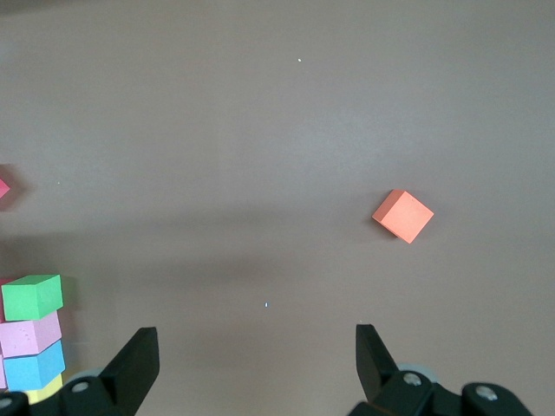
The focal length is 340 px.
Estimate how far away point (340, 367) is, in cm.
61.5
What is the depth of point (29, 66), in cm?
57.8
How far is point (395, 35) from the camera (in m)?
0.553
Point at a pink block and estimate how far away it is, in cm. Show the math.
Location: (23, 337)
Edges: (27, 321), (34, 354)
Size in pixels = √((34 − 27)² + (354 − 321)²) = 34 px
Real size ≈ 5.8 cm
Depth = focal length × real size / size in pixels = 340 × 5.8 / 34 = 58.0 cm
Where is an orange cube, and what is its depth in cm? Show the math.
Location: (401, 212)
Edges: (384, 200), (421, 229)
Size in pixels = √((421 − 384)² + (229 − 200)²) = 47 px
Real size ≈ 7.6 cm
Depth = focal length × real size / size in pixels = 340 × 7.6 / 47 = 55.0 cm
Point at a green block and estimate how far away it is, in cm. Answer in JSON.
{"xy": [31, 296], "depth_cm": 55.9}
